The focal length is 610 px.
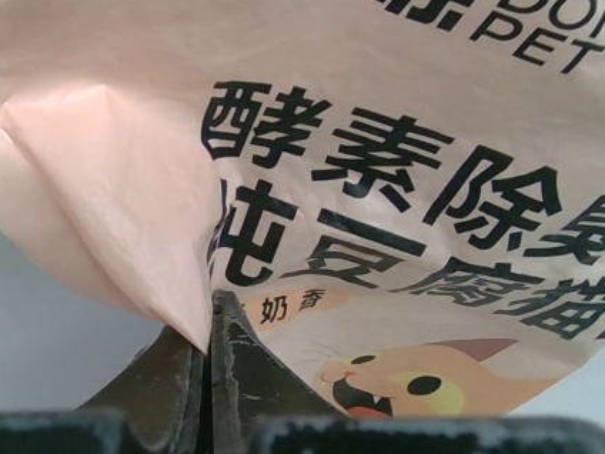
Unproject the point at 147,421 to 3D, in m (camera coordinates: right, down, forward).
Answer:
(-0.019, 0.024, 0.073)

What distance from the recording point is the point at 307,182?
128 millimetres

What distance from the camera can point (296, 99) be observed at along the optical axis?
0.117m

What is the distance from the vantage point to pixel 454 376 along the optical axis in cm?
19.6

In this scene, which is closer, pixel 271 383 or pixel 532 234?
pixel 271 383

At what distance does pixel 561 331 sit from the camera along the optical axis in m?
0.176

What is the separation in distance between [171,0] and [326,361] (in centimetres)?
11.4

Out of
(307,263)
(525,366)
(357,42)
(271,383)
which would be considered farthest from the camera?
(525,366)

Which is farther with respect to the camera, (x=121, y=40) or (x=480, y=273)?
(x=480, y=273)

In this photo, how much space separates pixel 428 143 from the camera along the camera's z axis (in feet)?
0.420

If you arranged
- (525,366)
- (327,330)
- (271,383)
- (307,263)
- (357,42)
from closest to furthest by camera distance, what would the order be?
(271,383)
(357,42)
(307,263)
(327,330)
(525,366)

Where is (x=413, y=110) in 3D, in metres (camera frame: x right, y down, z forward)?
(0.021, -0.023, 0.123)

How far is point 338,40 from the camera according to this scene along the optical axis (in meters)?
0.112

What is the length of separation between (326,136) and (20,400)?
0.214 metres

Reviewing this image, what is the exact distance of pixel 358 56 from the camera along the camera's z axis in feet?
0.375

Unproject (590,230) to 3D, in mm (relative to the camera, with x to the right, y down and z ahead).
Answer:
(64, 1, 148)

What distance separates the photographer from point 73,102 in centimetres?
10.1

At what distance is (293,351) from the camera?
0.559 ft

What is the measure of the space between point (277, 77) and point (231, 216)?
0.031 m

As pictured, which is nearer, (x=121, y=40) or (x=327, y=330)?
(x=121, y=40)

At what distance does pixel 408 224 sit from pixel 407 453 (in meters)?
0.107

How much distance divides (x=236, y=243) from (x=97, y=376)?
0.180 m

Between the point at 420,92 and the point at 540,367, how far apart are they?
0.110 m
